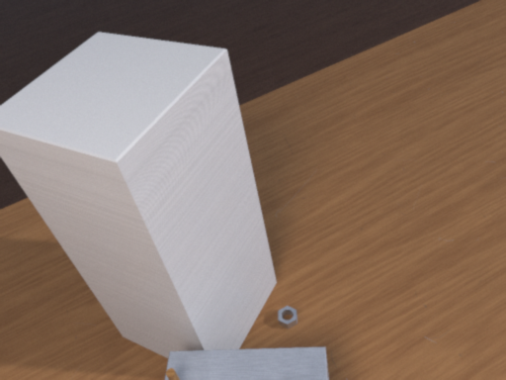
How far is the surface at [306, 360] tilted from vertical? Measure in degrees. 90°
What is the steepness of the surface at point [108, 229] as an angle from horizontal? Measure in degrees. 90°
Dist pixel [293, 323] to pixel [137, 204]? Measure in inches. 7.1 inches
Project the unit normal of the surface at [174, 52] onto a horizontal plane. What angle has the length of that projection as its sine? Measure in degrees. 0°
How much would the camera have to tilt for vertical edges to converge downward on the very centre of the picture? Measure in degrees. 46°
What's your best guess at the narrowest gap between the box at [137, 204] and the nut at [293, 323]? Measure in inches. 0.6 inches
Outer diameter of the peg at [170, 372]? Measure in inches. 0.2 inches
